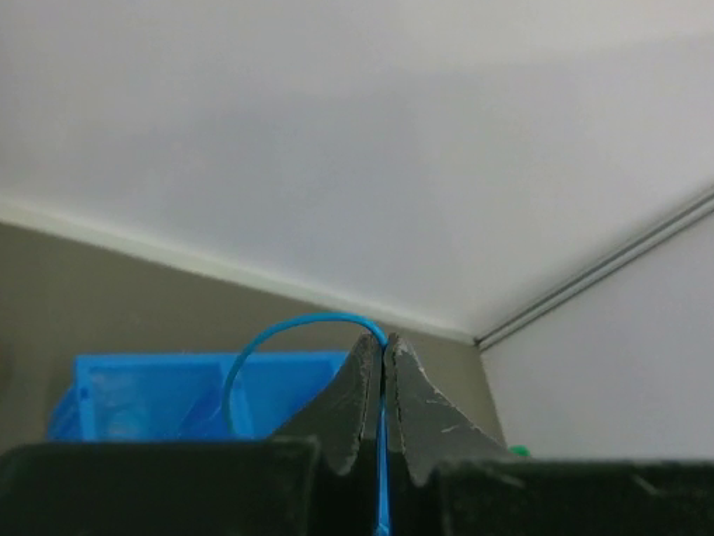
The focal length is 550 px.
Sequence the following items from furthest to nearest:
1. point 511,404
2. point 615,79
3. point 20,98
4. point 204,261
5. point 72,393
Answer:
point 511,404
point 204,261
point 615,79
point 20,98
point 72,393

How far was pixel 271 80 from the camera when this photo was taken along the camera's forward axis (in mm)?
596

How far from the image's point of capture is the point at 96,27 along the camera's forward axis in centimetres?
52.2

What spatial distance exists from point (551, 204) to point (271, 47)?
1.615 feet

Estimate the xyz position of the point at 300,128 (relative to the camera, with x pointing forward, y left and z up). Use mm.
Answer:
(652, 66, 164)

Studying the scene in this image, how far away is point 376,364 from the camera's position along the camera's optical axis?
0.118 m

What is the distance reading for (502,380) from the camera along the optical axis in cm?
110.4

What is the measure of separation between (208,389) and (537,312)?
2.274 ft

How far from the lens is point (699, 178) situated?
0.841 m

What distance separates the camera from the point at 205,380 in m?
0.603

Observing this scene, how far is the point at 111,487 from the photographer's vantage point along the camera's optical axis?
3.3 centimetres

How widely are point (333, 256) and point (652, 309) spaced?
0.547 meters

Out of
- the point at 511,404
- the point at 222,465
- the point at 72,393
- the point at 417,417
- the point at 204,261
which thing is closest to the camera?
the point at 222,465

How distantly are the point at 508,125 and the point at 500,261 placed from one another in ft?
1.006

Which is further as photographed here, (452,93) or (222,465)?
(452,93)

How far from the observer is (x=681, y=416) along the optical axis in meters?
0.827

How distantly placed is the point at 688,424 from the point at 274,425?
0.629 metres

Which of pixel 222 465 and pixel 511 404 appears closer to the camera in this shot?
pixel 222 465

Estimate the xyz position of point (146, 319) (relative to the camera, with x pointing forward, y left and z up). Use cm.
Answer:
(69.5, 26.3, -6.4)

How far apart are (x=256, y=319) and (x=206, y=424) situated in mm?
221

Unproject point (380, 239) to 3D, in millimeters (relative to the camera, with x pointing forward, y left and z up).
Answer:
(842, -37, 44)

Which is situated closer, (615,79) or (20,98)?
(20,98)

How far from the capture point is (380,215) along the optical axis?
0.799 m
